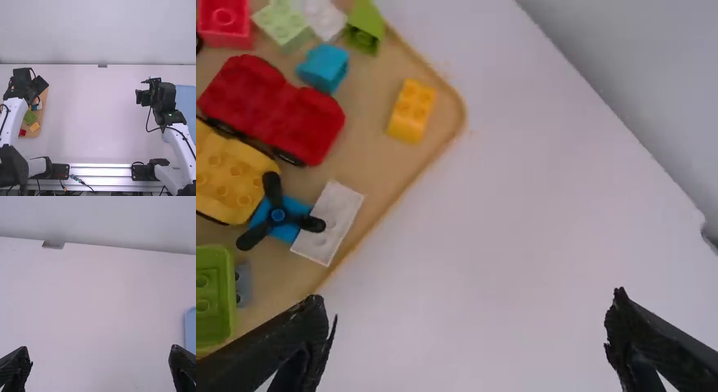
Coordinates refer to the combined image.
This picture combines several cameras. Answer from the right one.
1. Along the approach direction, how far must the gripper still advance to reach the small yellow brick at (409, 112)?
22.6 centimetres
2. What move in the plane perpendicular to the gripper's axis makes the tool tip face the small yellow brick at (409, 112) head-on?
5.0 centimetres to the left / 1.6 centimetres up
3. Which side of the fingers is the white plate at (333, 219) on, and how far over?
10.8 centimetres to the left
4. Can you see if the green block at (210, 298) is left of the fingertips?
yes
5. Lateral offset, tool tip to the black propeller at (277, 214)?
13.9 centimetres to the left
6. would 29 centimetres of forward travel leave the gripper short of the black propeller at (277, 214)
no
